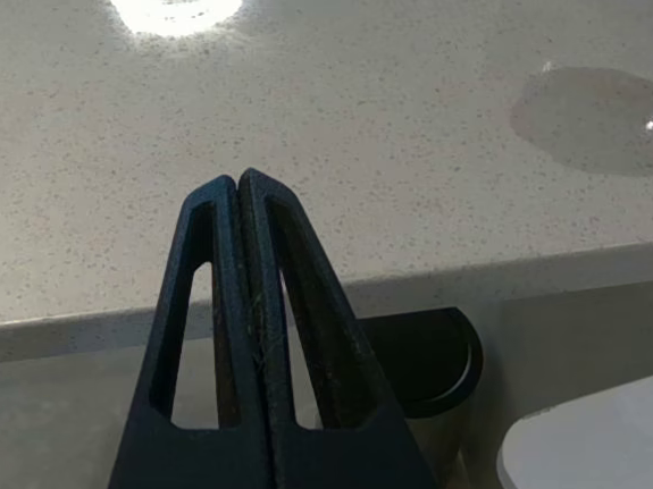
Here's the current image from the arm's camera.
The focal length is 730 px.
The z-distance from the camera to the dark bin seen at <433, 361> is 39.6 in.
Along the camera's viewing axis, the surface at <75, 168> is 18.6 in out.
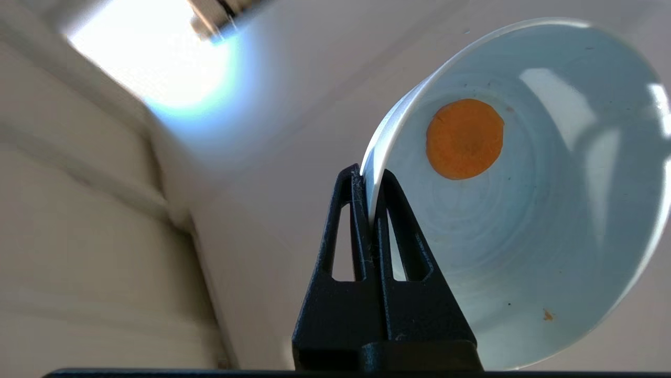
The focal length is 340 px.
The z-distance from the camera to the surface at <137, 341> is 11.8 in.
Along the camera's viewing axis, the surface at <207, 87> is 24.8 in out.
